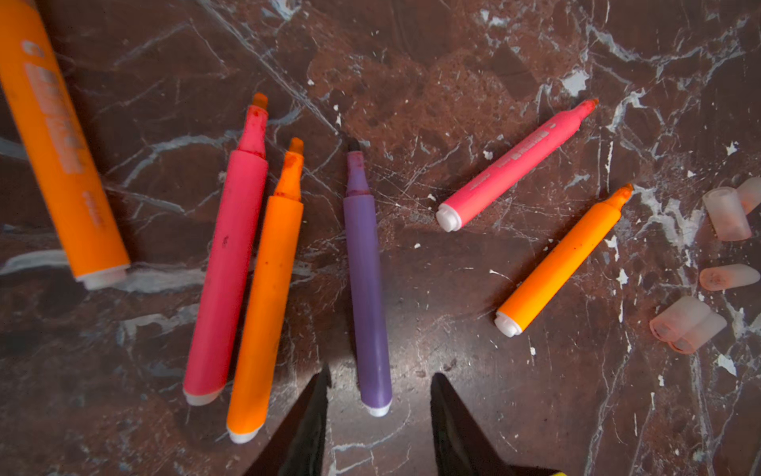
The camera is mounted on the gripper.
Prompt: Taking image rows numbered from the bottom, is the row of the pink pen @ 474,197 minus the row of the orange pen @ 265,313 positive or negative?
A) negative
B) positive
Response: B

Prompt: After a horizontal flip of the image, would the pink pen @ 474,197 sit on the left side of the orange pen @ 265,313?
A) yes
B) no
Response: A

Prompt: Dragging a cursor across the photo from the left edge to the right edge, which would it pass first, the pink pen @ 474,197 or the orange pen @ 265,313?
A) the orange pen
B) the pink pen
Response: A

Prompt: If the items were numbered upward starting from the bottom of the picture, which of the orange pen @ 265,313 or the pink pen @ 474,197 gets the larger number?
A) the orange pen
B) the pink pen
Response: B

